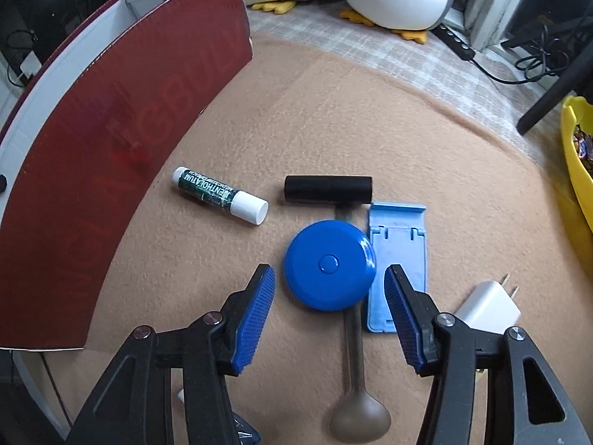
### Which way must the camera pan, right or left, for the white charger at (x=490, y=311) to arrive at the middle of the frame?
Right

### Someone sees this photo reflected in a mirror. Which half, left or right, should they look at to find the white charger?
Left

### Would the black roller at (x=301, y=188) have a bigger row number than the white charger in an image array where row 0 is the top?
No

